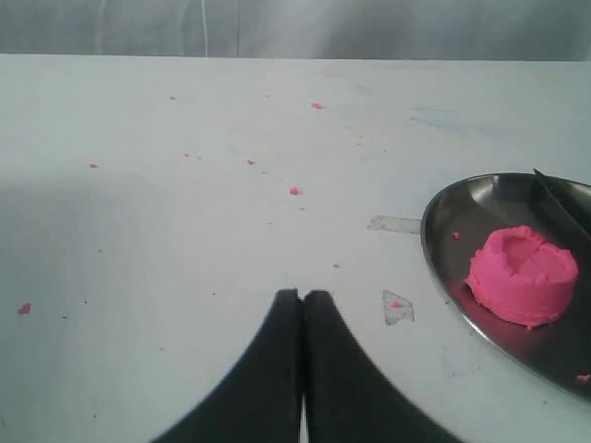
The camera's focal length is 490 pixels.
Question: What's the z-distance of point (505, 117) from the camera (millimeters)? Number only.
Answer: 626

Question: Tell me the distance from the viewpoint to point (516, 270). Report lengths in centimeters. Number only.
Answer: 34.0

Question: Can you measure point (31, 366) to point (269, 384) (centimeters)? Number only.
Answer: 26.0

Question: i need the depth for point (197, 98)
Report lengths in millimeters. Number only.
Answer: 581

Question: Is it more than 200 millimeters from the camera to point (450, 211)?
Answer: Yes.

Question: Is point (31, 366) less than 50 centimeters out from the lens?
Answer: Yes.

